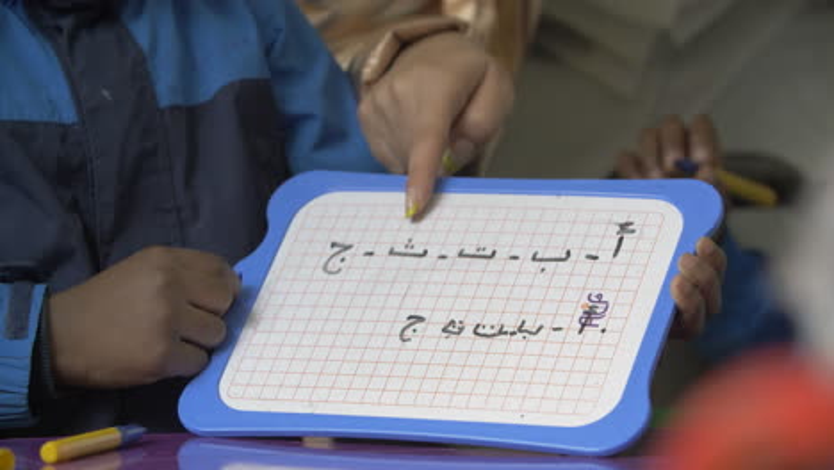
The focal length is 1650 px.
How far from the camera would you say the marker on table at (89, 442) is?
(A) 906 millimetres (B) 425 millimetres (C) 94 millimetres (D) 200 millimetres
A

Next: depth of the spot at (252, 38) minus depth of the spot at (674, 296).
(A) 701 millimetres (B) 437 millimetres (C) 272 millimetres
C

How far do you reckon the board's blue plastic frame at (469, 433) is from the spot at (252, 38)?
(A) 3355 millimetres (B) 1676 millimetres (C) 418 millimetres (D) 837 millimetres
C

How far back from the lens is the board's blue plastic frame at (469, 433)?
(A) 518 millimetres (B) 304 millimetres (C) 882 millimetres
C

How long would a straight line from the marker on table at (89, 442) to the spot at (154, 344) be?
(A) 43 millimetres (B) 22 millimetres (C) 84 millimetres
C

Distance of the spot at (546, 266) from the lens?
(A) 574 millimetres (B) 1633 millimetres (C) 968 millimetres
C

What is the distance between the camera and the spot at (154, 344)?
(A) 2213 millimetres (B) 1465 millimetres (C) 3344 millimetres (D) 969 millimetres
D

